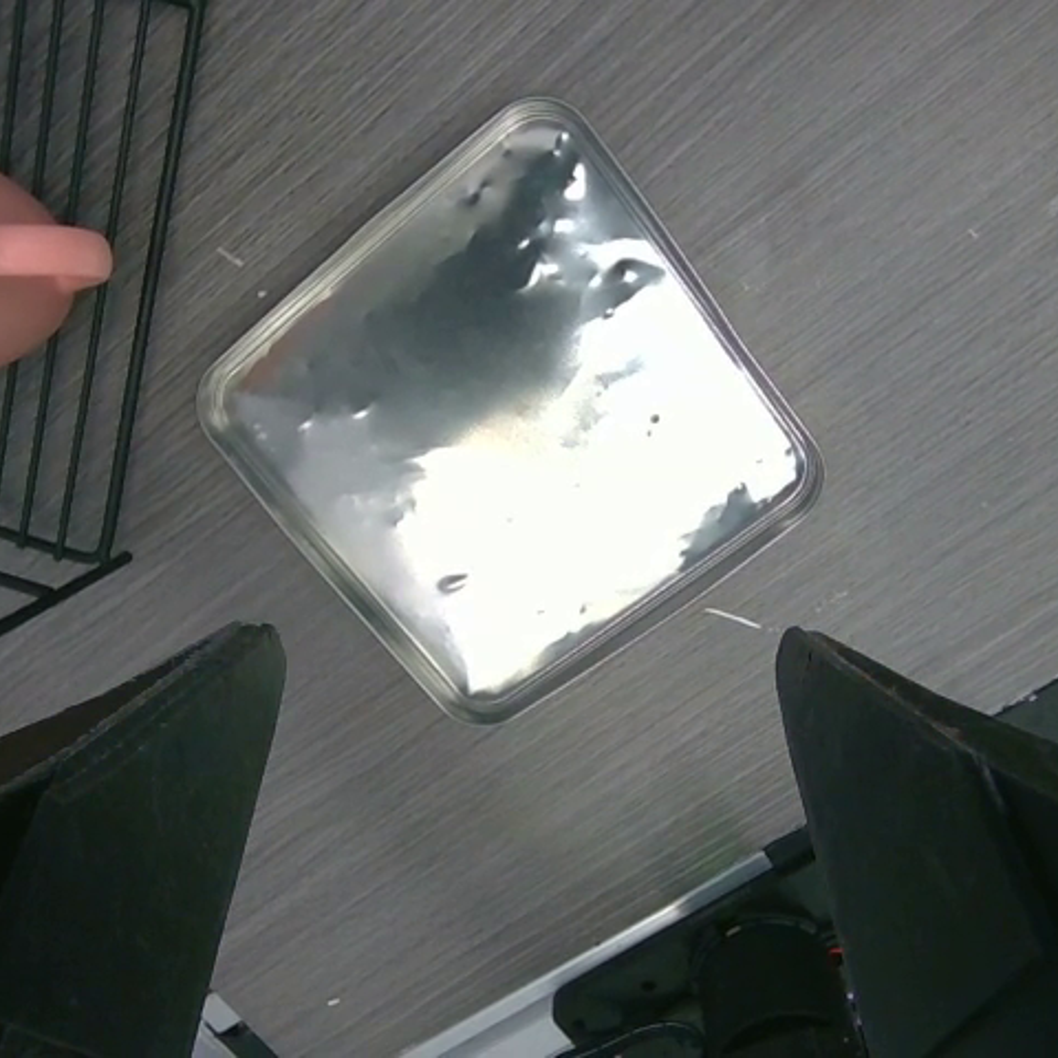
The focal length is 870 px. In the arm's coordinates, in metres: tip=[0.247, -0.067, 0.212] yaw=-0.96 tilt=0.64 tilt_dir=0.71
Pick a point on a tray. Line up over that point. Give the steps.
Tray: pixel (503, 417)
Spot straight below the gripper: (569, 459)
Offset right in the image ~ -0.025 m
Offset up in the image ~ 0.016 m
Image right, in the arm's axes = (cos(yaw), sin(yaw)) = (cos(-0.96), sin(-0.96)) = (0.574, -0.819)
Image up, in the arm's axes = (-sin(yaw), cos(yaw)) = (0.819, 0.574)
Move = offset right * image right + offset up * image up = -0.025 * (0.574, -0.819) + 0.016 * (0.819, 0.574) = (-0.001, 0.030) m
New position = tip + move = (0.247, -0.067) + (-0.001, 0.030) = (0.246, -0.037) m
Length of the move = sqrt((-0.001)**2 + 0.030**2) = 0.030 m
Lined up to begin with (within 0.02 m)? 0.030 >= 0.02, so no
